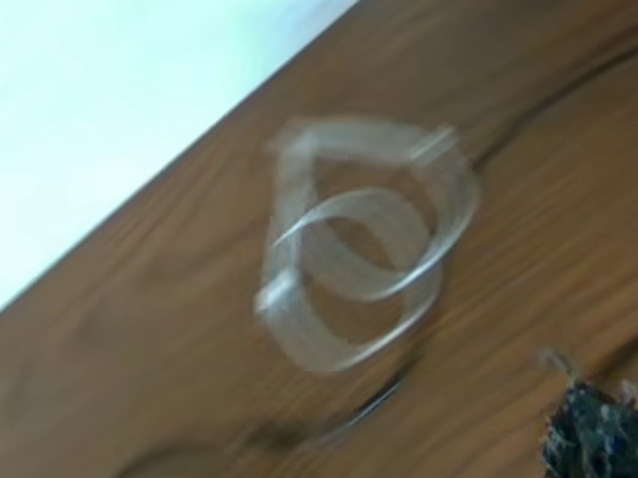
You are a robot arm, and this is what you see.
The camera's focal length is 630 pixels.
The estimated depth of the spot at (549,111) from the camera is 39.4 centimeters.
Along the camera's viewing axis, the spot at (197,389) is 42.3 centimeters out.
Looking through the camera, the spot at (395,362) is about 38.0 centimeters away.
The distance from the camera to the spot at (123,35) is 39.4 centimeters.
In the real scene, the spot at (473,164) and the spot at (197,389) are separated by 23.0 centimeters, point to point.
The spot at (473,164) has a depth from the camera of 40.1 centimeters.
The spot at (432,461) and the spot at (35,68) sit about 33.1 centimeters from each other.
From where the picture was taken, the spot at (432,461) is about 35.6 centimeters away.
